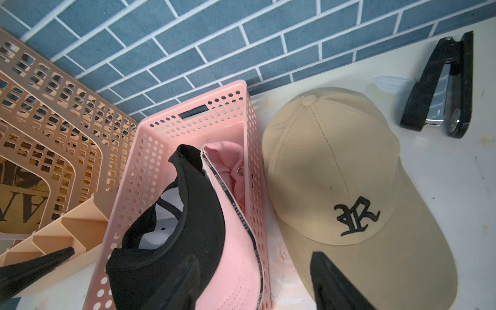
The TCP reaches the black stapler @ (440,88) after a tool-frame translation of 10.6 inches to the right, 2.5 inches up and 8.1 inches forward.
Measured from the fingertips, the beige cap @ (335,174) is 5.4 inches away.
